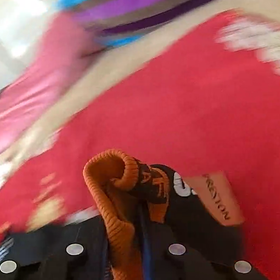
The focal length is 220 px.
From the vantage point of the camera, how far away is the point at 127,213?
0.316ft

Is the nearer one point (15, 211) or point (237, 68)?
point (237, 68)

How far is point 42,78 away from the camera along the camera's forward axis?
2.252ft

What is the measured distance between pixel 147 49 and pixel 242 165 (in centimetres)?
42.7

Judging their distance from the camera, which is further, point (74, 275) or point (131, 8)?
point (131, 8)

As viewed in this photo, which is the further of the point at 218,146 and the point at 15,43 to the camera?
the point at 15,43

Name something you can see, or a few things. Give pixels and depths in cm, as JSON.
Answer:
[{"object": "orange cuff", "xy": [117, 204], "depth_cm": 9.6}]

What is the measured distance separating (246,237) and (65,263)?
0.148 m

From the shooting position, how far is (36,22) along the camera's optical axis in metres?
2.015

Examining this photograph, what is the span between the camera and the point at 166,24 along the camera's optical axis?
22.15 inches

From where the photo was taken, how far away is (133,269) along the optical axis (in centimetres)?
8.7

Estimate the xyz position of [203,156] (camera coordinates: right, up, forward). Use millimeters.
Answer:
(69, -17, 230)

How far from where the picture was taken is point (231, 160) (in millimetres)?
205

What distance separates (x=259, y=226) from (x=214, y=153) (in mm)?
95

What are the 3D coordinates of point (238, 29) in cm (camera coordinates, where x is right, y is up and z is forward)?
(17.7, 19.7, 32.0)

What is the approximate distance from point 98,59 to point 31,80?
10.37 inches

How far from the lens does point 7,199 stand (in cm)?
46.3

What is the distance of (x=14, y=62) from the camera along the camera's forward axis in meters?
2.166
